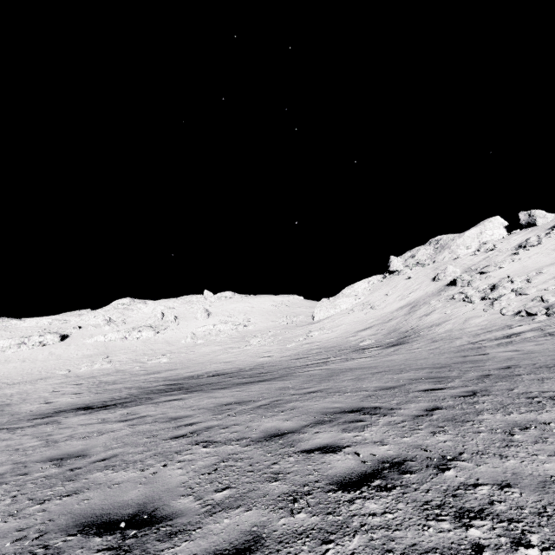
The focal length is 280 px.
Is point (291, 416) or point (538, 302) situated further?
point (538, 302)

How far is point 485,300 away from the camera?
24641 mm

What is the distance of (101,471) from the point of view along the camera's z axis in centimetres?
426

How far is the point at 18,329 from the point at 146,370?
39.4m

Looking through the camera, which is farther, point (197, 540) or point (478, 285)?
point (478, 285)

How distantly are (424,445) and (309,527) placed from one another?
199 cm

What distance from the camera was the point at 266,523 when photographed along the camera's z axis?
2348mm

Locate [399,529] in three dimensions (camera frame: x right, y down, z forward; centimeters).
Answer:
(89, 184, 203)

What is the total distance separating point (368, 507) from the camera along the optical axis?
2.35 m

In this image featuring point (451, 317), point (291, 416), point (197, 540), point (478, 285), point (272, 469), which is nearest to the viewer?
point (197, 540)

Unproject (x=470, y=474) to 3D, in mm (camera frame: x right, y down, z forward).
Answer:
(1822, 1863, 2621)

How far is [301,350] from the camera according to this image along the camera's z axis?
30.3 meters

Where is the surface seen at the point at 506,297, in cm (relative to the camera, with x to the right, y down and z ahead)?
(1863, 159, 2262)

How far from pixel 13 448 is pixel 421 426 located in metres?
9.92

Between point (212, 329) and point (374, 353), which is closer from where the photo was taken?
point (374, 353)

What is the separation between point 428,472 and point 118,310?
71386mm

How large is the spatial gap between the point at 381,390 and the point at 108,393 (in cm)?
1993

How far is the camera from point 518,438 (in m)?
3.26

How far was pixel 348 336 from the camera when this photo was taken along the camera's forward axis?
32531 millimetres

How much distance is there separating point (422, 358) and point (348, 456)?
1294cm

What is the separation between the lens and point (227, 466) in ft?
12.1

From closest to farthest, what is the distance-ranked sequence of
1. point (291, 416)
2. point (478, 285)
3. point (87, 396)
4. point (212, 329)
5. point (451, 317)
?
point (291, 416) → point (87, 396) → point (451, 317) → point (478, 285) → point (212, 329)

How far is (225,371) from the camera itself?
2402cm
